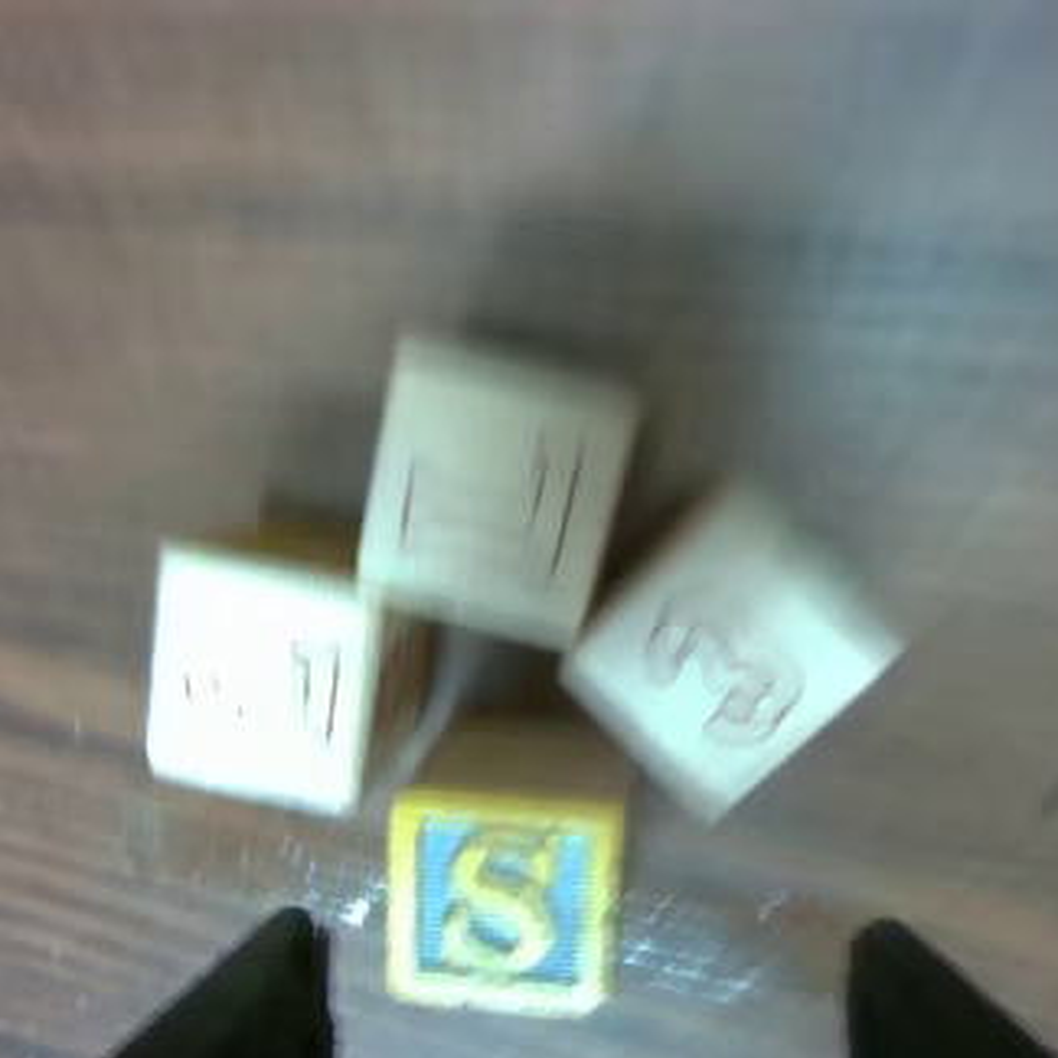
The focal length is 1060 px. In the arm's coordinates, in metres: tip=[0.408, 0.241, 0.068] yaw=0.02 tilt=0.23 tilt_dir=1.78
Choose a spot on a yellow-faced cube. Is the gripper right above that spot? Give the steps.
Yellow-faced cube: pixel (511, 811)
Spot straight below the gripper: (631, 772)
Error right in the picture ~ -0.016 m
Error up in the picture ~ -0.003 m
Picture right, in the arm's axes = (cos(yaw), sin(yaw)) = (cos(0.02), sin(0.02)) = (1.000, 0.020)
Picture up, in the arm's axes = (-sin(yaw), cos(yaw)) = (-0.020, 1.000)
Move = error right * picture right + error up * picture up = -0.016 * (1.000, 0.020) + (-0.003) * (-0.020, 1.000) = (-0.016, -0.003) m
Target = tip + move = (0.408, 0.241) + (-0.016, -0.003) = (0.392, 0.238) m
Distance to move = sqrt((-0.016)**2 + (-0.003)**2) = 0.016 m
Lined up (within 0.02 m)? 0.016 < 0.02, so yes
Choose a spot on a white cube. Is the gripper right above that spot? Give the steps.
White cube: pixel (736, 641)
Spot straight below the gripper: (631, 772)
Error right in the picture ~ 0.012 m
Error up in the picture ~ 0.021 m
Picture right, in the arm's axes = (cos(yaw), sin(yaw)) = (cos(0.02), sin(0.02)) = (1.000, 0.020)
Picture up, in the arm's axes = (-sin(yaw), cos(yaw)) = (-0.020, 1.000)
Move = error right * picture right + error up * picture up = 0.012 * (1.000, 0.020) + 0.021 * (-0.020, 1.000) = (0.012, 0.021) m
Target = tip + move = (0.408, 0.241) + (0.012, 0.021) = (0.420, 0.262) m
Distance to move = sqrt(0.012**2 + 0.021**2) = 0.024 m
Lined up (within 0.02 m)? 0.024 >= 0.02, so no
